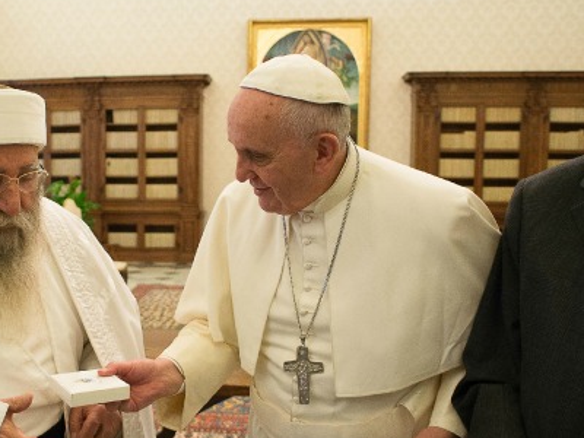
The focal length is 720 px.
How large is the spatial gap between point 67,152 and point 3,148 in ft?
32.4

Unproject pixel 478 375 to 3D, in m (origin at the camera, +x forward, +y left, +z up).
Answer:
(1.52, -0.40, -0.33)

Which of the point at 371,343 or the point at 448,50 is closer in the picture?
the point at 371,343

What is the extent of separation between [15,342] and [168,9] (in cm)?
1031

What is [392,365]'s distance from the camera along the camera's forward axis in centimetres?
182

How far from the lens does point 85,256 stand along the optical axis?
89.2 inches

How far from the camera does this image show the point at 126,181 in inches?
453

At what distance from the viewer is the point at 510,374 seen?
1510 millimetres

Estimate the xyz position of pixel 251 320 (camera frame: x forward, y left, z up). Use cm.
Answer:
(195, 11, -28)

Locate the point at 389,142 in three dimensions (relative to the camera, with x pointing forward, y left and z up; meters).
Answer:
(11.36, -1.50, 1.18)

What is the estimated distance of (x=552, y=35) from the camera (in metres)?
11.1

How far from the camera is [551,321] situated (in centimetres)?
140

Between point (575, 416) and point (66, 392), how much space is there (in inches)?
42.6

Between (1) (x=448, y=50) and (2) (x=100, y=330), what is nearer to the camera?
(2) (x=100, y=330)

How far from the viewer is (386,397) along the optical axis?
1.87 metres

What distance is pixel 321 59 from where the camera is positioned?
11275 millimetres

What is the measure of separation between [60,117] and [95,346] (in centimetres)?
1000

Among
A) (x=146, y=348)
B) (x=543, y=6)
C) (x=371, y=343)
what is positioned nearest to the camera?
(x=371, y=343)

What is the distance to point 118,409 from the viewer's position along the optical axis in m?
1.89

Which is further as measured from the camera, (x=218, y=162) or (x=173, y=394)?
(x=218, y=162)

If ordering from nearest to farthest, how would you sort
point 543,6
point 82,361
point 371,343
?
point 371,343 → point 82,361 → point 543,6

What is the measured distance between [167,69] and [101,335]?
9.97 metres

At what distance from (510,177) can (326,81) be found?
31.3 ft
